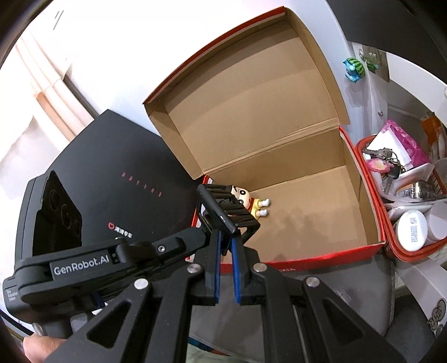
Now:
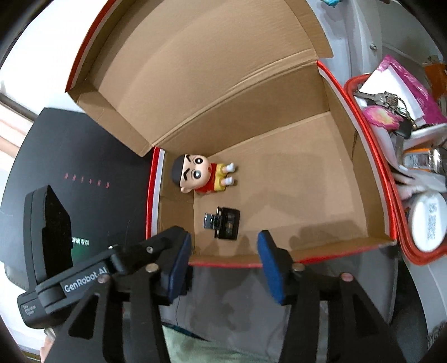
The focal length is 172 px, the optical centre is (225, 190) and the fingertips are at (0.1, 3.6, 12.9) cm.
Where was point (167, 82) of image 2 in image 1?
[231, 125]
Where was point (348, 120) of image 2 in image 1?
[356, 170]
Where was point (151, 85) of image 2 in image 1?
[218, 123]
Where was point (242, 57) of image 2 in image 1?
[290, 118]
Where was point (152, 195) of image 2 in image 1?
[199, 212]
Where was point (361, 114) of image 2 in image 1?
[365, 165]
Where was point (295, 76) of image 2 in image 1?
[323, 137]
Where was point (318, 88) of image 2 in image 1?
[338, 147]
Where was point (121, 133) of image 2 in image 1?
[181, 155]
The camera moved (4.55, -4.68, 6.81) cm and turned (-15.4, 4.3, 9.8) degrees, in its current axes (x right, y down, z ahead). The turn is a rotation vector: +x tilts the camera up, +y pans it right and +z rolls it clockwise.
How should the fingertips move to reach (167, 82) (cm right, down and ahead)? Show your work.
Match in image 1: (231, 125)
Lens distortion: too large to triangulate
Depth by eye ≈ 19.7 cm
Right of the camera ≈ -8.2 cm
Down from the camera ≈ -15.2 cm
From the fingertips = (right, down, depth) - fingertips = (-8.2, -15.2, 19.7) - (0.1, 3.6, 12.9) = (-8.3, -18.8, 6.8) cm
Between the fingers? no
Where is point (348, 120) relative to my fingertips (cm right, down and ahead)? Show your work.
Match in image 1: (356, 170)
Lens distortion: too large to triangulate
Depth by eye ≈ 14.0 cm
Right of the camera ≈ 13.4 cm
Down from the camera ≈ -7.6 cm
From the fingertips = (right, down, depth) - fingertips = (13.4, -7.6, 14.0) - (0.1, 3.6, 12.9) = (13.3, -11.2, 1.1) cm
Between the fingers? no
